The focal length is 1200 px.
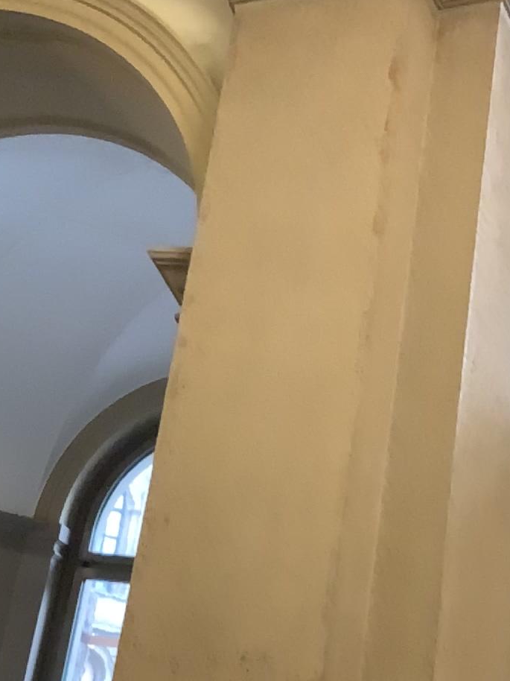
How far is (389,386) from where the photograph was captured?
286 cm

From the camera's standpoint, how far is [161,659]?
2.71 metres

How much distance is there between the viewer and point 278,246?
120 inches

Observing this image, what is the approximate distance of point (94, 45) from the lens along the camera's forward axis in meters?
3.89

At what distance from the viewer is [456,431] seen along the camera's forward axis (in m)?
2.88

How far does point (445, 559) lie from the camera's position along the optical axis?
9.10ft

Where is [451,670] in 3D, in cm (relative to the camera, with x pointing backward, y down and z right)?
(-272, 77, 46)

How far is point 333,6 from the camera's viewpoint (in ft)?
10.8

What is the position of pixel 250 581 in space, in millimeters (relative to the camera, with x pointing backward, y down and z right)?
(-2680, 545, -11)

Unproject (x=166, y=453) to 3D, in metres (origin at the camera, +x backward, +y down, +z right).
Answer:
(-2.94, 0.28, -0.22)

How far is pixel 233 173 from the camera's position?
10.5 feet

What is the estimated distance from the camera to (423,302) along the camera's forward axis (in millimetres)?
2928
